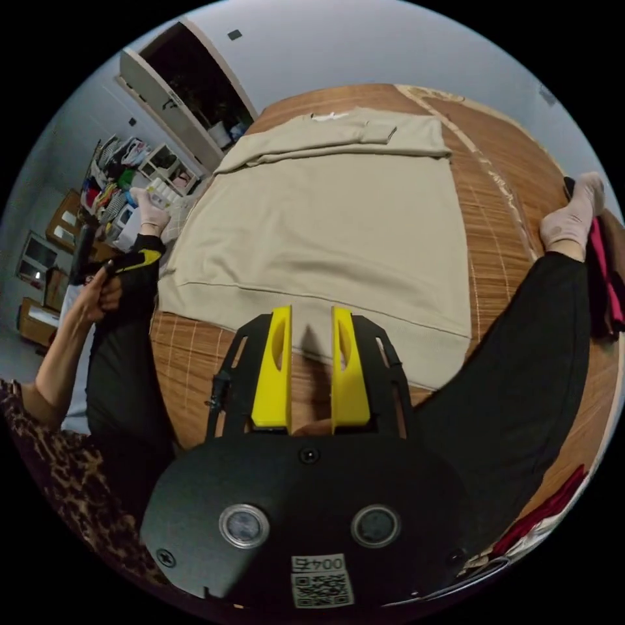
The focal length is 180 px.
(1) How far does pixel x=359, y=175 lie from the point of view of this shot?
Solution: 0.262m
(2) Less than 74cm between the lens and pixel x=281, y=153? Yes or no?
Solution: yes
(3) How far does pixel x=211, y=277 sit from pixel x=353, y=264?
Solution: 0.256m
